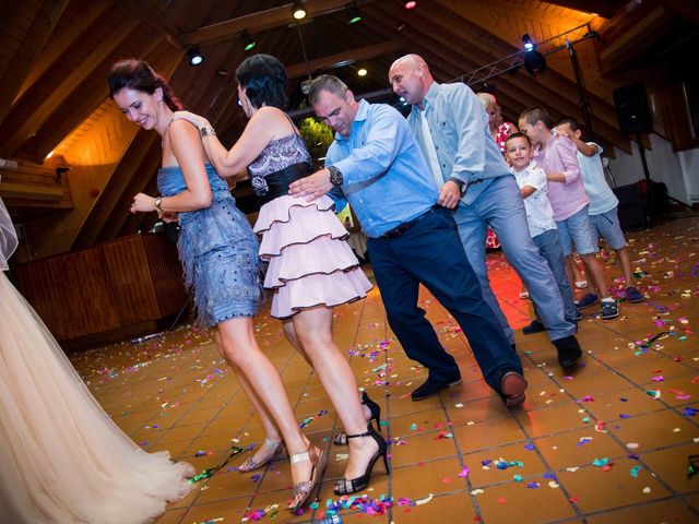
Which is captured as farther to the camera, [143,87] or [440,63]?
[440,63]

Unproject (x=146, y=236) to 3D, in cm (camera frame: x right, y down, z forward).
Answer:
(-336, -43, 900)

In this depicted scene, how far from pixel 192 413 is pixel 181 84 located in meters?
7.37

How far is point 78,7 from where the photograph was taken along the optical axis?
21.7 feet

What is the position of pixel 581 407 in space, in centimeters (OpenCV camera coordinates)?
(92, 58, 215)

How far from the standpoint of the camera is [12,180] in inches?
305

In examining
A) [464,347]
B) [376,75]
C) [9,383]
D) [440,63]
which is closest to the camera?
[9,383]

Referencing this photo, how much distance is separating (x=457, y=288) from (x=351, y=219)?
12.5 m

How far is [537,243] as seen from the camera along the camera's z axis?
10.9 feet

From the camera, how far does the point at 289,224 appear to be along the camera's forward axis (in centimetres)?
197

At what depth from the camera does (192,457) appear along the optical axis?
2.64m

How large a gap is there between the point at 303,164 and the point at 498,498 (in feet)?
4.31

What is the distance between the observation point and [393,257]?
2.41 m

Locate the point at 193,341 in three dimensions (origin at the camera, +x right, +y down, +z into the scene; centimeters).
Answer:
(-205, 104, 714)

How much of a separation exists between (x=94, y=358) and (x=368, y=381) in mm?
5709

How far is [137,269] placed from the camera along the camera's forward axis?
880 centimetres

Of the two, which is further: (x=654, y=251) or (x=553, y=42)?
(x=553, y=42)

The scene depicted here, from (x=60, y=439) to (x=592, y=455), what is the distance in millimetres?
1906

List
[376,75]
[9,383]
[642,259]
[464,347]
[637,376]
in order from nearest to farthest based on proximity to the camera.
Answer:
[9,383], [637,376], [464,347], [642,259], [376,75]

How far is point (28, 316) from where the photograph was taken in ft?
7.10

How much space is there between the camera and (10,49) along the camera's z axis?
580 cm

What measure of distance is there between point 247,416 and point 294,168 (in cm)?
171

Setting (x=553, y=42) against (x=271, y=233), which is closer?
(x=271, y=233)
